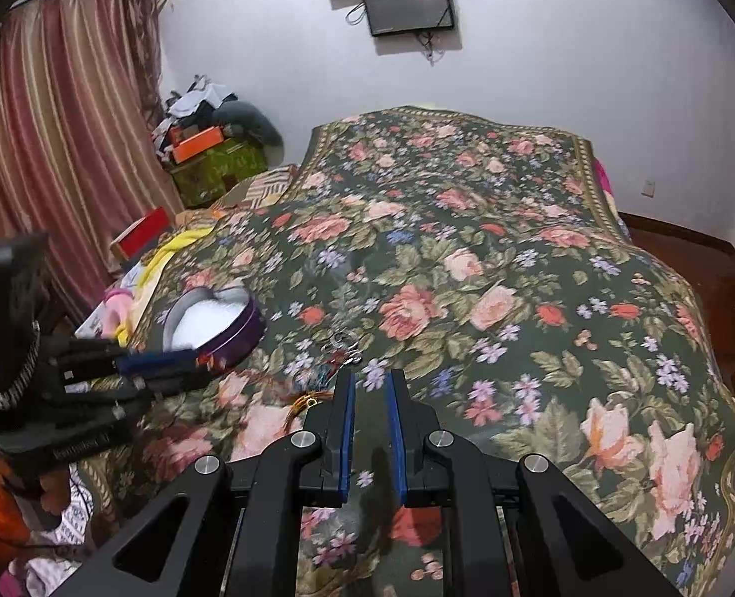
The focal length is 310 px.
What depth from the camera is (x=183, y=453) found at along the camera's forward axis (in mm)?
178

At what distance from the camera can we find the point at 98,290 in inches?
49.33

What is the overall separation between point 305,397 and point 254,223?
30.7 centimetres

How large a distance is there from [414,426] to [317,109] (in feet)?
5.863

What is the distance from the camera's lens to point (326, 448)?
0.075m

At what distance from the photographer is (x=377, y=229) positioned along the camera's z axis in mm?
319

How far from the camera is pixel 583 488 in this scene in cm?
9.0

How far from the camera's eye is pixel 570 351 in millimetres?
140

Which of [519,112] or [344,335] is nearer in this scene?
[344,335]

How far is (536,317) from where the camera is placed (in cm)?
16.7

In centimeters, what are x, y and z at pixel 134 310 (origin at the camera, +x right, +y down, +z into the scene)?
(-38.2, 1.7, 40.4)

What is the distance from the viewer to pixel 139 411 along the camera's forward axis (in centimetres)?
11.7

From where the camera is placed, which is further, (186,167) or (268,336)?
(186,167)

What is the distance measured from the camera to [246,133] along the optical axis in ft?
4.954

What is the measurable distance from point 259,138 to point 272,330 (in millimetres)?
1724

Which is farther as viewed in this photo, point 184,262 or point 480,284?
point 184,262

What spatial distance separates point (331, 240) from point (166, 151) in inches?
69.04

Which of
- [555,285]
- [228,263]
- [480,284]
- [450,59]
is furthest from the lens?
[450,59]

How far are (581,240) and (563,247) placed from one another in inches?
1.30

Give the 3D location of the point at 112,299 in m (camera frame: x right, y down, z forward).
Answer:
(-0.651, -0.001, 0.593)

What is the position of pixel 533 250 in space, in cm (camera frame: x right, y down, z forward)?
(13.7, -4.0, 22.7)

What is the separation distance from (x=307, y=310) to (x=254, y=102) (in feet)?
6.019

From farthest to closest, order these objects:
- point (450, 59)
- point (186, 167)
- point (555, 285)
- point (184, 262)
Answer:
point (186, 167) > point (450, 59) > point (184, 262) > point (555, 285)
